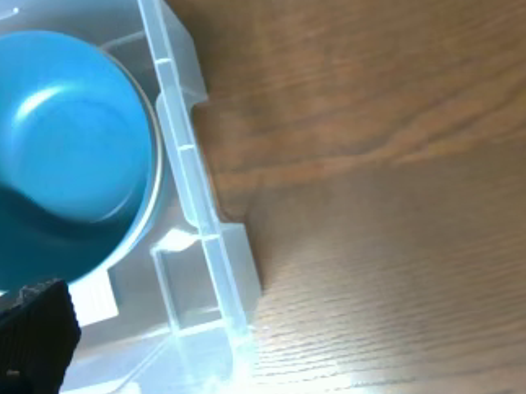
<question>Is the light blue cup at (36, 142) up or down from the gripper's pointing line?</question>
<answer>down</answer>
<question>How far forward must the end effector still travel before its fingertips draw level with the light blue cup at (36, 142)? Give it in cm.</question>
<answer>28.3 cm</answer>
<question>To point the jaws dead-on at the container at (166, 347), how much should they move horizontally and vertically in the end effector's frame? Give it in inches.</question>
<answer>4.8 in left, 9.9 in down</answer>
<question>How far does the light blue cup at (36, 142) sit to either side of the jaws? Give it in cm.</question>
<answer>21.4 cm left</answer>
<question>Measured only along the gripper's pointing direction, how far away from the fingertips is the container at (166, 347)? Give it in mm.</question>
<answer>232 mm</answer>
